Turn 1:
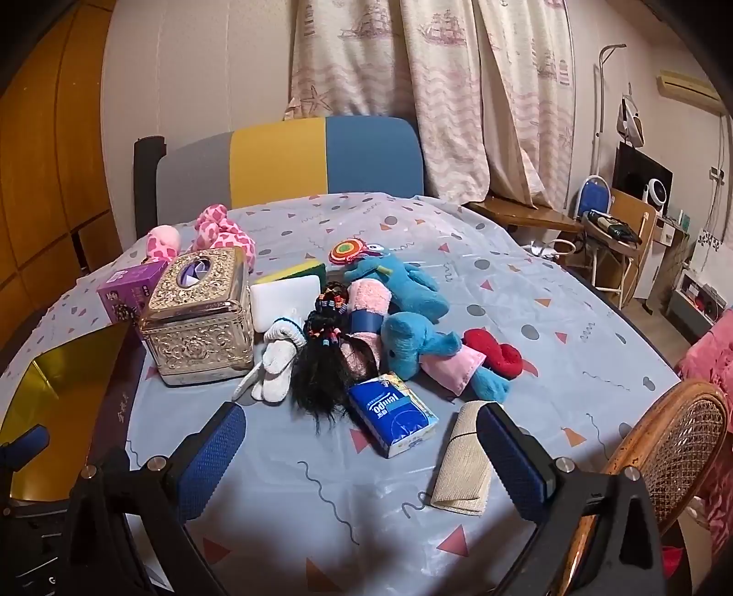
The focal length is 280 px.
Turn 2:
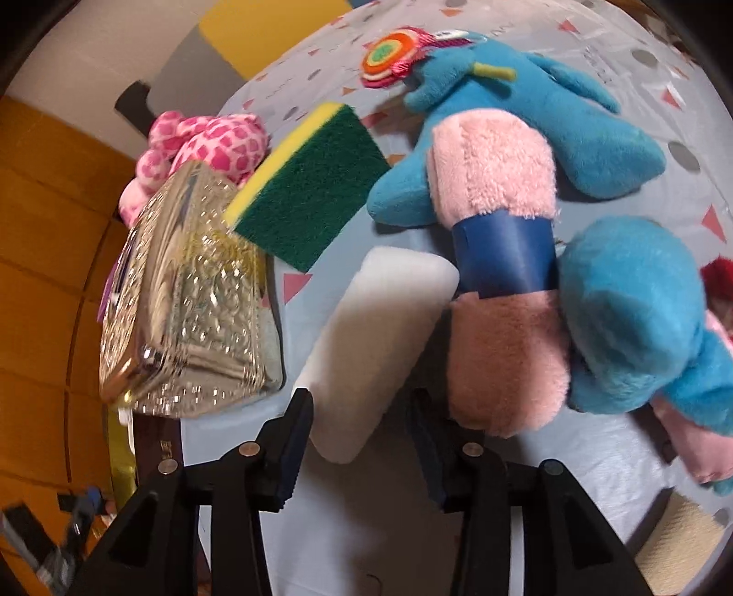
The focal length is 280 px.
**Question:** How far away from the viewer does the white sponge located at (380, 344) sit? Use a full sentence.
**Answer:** Looking through the camera, the white sponge located at (380, 344) is about 104 millimetres away.

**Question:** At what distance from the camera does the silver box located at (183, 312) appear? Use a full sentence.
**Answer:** As far as I can tell, the silver box located at (183, 312) is 117 millimetres from the camera.

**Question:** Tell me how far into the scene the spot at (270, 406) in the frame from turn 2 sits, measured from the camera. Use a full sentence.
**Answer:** The photo places the spot at (270, 406) in the frame from turn 2 at a depth of 176 millimetres.

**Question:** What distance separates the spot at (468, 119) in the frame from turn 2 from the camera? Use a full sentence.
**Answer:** The depth of the spot at (468, 119) in the frame from turn 2 is 78 millimetres.

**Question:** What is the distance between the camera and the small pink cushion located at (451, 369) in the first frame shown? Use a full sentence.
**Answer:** Relative to the camera, the small pink cushion located at (451, 369) in the first frame shown sits at a depth of 261 millimetres.

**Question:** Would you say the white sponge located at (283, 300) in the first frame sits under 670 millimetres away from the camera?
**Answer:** Yes.

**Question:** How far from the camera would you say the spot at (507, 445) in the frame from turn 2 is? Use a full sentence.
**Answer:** The range from the camera to the spot at (507, 445) in the frame from turn 2 is 102 millimetres.

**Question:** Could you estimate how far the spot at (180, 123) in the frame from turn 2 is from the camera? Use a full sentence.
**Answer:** The photo places the spot at (180, 123) in the frame from turn 2 at a depth of 200 millimetres.

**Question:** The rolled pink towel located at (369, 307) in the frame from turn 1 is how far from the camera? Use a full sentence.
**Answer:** In camera coordinates, the rolled pink towel located at (369, 307) in the frame from turn 1 has a depth of 328 millimetres.

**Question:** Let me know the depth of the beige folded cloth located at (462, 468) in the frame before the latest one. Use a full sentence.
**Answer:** The beige folded cloth located at (462, 468) in the frame before the latest one sits 183 millimetres from the camera.

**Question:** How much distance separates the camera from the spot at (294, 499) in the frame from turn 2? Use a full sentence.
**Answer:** Along the camera's viewing axis, the spot at (294, 499) in the frame from turn 2 is 146 millimetres out.

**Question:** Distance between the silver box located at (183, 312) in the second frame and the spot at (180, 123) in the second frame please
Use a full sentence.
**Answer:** A string stretched from the silver box located at (183, 312) in the second frame to the spot at (180, 123) in the second frame would measure 250 millimetres.

